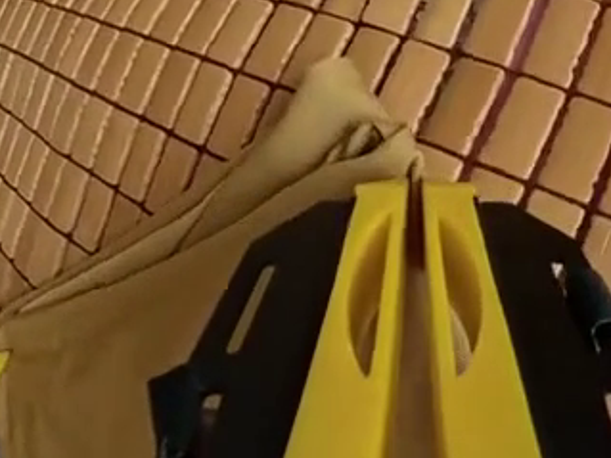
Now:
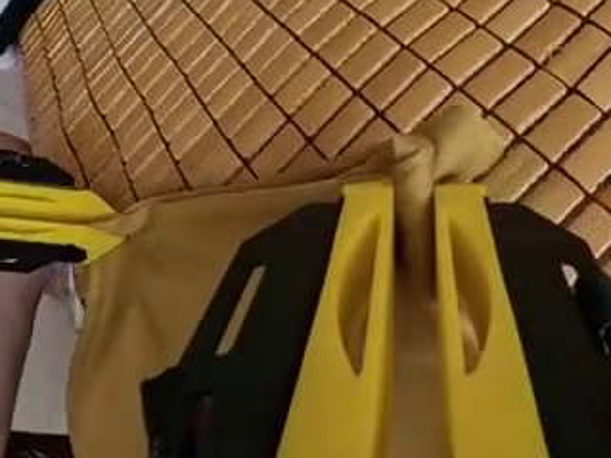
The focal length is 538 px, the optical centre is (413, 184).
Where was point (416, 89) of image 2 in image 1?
[197, 89]
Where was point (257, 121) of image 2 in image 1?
[65, 188]
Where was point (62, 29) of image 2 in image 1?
out of view
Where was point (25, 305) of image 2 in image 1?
out of view
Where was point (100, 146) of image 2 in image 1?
out of view
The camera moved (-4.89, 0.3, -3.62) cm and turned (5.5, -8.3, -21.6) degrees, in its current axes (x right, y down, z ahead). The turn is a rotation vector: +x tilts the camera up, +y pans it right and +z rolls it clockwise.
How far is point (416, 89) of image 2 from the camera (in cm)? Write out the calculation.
Match in image 1: (197, 89)
Lens distortion: too large to triangulate
Depth by eye ≈ 28.9 cm
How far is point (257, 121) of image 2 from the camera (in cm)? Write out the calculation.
Match in image 1: (65, 188)
Lens distortion: too large to triangulate
Depth by eye ≈ 32.5 cm
